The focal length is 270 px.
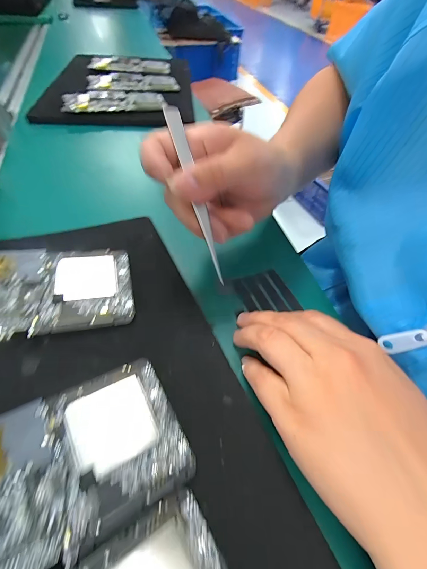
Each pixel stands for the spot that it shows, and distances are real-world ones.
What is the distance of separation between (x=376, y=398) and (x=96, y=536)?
143mm

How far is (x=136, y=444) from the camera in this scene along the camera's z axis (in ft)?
0.485

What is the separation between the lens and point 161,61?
1.824ft

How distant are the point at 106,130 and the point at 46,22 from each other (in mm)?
657

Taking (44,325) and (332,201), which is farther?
(332,201)

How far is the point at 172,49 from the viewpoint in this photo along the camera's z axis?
121.1 cm

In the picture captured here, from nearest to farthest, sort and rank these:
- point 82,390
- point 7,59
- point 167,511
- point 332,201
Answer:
point 167,511, point 82,390, point 332,201, point 7,59

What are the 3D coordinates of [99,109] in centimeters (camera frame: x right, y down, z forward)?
(-16.8, -25.7, 40.1)

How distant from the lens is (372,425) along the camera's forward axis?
0.407 feet

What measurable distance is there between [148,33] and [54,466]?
1.304 m

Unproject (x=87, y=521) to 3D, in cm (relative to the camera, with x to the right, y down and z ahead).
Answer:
(-5.8, 11.0, 12.6)

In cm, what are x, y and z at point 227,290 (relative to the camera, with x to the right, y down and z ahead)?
(1.3, 0.5, 24.2)

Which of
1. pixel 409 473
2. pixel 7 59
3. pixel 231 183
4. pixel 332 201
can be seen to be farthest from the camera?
pixel 7 59

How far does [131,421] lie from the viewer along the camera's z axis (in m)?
0.155

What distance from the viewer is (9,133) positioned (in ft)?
1.224

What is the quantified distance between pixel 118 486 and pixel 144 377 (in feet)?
0.184

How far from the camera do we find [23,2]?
72.3 centimetres

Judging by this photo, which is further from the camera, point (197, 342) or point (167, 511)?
point (197, 342)

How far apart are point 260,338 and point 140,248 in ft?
0.467

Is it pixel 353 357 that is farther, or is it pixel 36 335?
pixel 36 335

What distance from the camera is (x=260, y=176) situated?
0.623 feet

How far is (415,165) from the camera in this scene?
0.614ft

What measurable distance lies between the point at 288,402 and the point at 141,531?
92 millimetres
